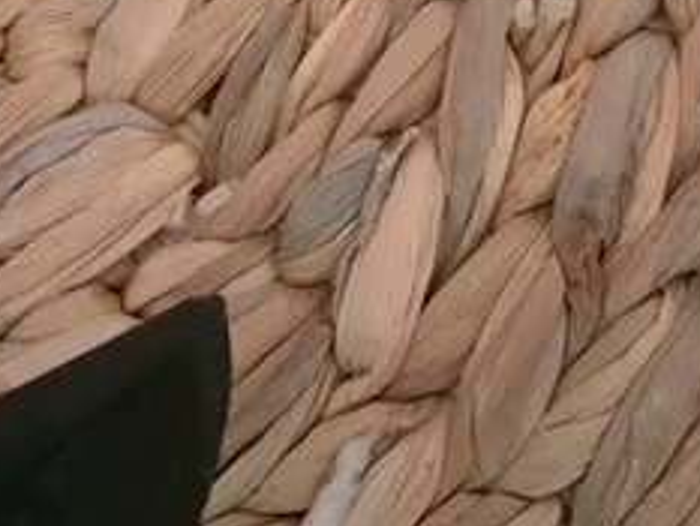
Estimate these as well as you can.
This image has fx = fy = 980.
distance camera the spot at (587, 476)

5.2 inches

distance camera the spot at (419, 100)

5.7 inches

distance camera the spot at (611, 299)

5.3 inches

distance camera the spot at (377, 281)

5.5 inches

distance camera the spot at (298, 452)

5.4 inches

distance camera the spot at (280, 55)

5.8 inches

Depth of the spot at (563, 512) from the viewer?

5.2 inches

